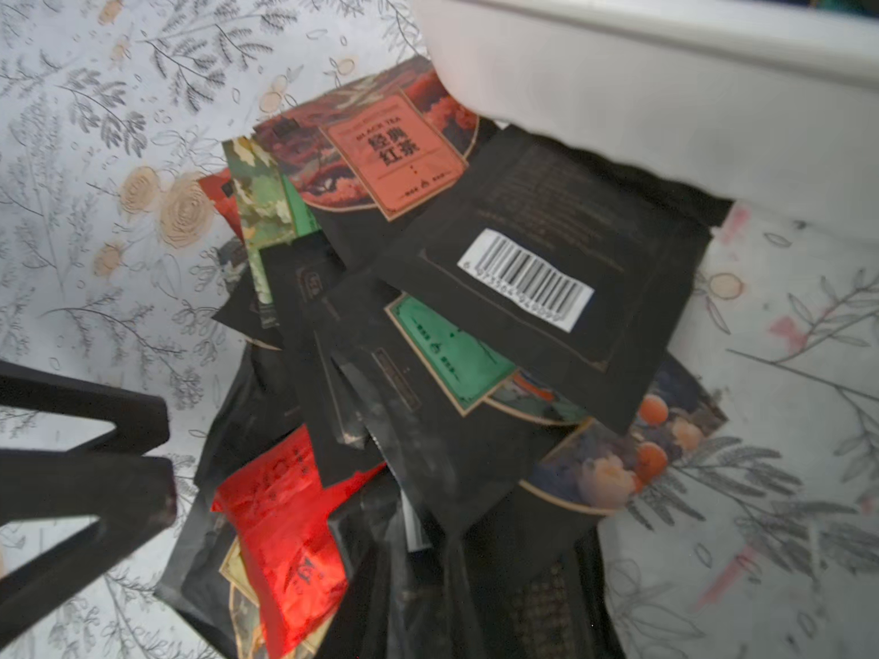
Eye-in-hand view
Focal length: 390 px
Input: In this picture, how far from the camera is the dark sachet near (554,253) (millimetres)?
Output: 115mm.
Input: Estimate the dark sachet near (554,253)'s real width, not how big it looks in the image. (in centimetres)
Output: Close to 8.0cm.
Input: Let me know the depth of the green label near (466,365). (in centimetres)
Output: 10.8cm.
